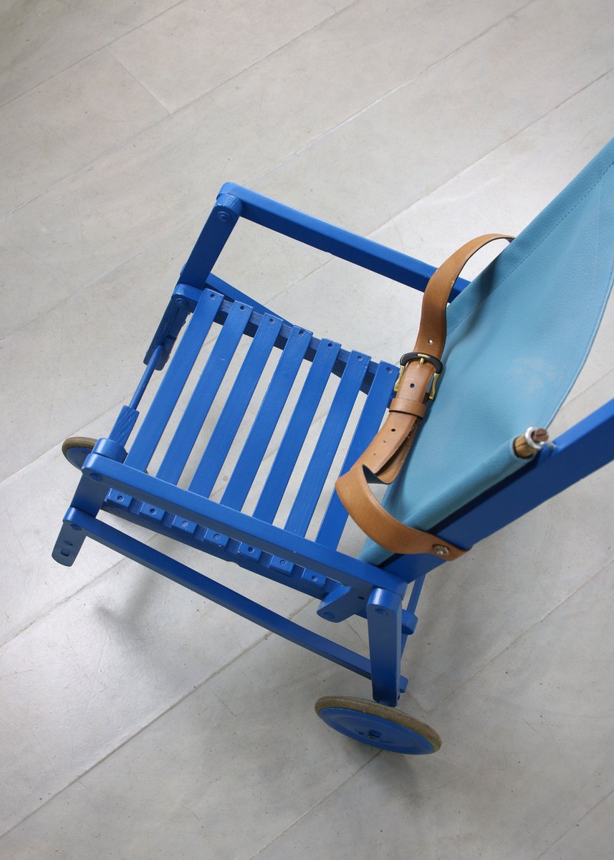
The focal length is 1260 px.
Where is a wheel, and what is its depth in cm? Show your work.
Position in the image: (377, 725)
Endpoints: (316, 704), (440, 745)
Apparent size = √((440 - 316)² + (745 - 704)²) = 131 px
Actual size ≈ 11.8 cm
Depth = focal length · actual size / apparent size = 1260 · 11.8 / 131 = 113.5 cm
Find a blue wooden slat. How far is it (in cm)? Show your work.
Position in the image: (334, 239)
Endpoints: (220, 190), (459, 291)
Apparent size = √((459 - 220)² + (291 - 190)²) = 259 px
Actual size ≈ 22.4 cm
Depth = focal length · actual size / apparent size = 1260 · 22.4 / 259 = 109.0 cm
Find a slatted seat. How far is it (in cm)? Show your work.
Position in the image: (266, 421)
Endpoints: (150, 526), (340, 345)
Apparent size = √((340 - 150)² + (526 - 345)²) = 262 px
Actual size ≈ 22.9 cm
Depth = focal length · actual size / apparent size = 1260 · 22.9 / 262 = 110.1 cm
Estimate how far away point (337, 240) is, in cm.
108.2
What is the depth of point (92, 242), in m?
1.405
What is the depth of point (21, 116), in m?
1.469
